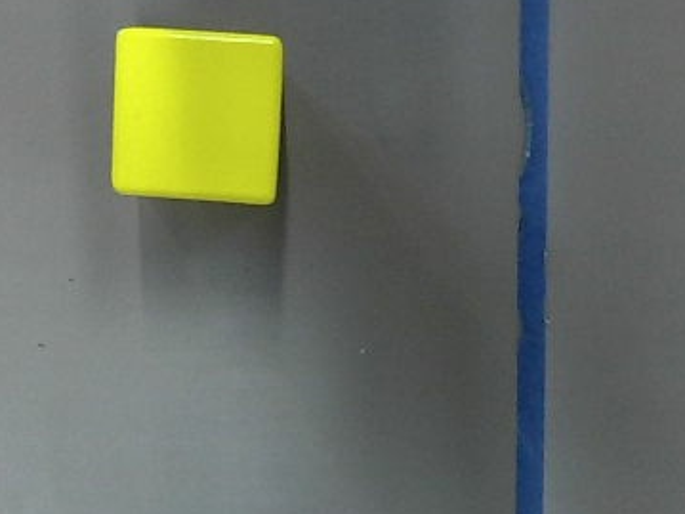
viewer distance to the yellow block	26.4 cm.
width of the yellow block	4.9 cm.
